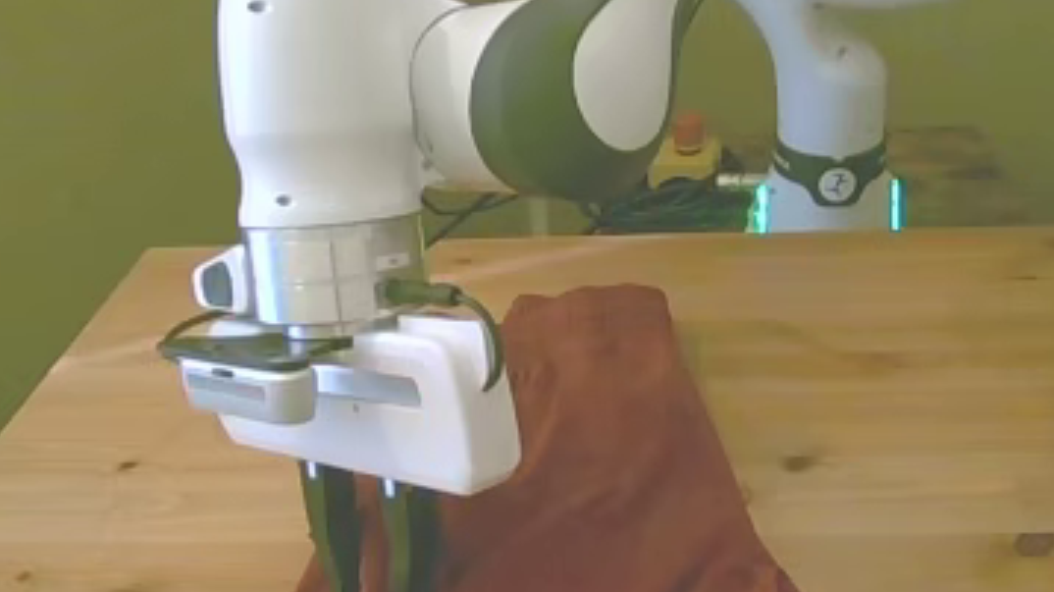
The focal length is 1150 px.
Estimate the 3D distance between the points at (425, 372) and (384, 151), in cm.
10.7
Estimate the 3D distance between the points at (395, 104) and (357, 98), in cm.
2.2
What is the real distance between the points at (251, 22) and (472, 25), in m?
0.102
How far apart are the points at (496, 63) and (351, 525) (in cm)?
26.5
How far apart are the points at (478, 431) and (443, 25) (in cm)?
20.7
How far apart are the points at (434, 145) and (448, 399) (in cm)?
13.6
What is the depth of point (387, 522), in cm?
57.8
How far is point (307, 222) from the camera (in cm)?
52.8
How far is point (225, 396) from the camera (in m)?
0.630
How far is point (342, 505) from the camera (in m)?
0.619
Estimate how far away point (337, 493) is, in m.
0.615
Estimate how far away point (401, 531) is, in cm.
57.3
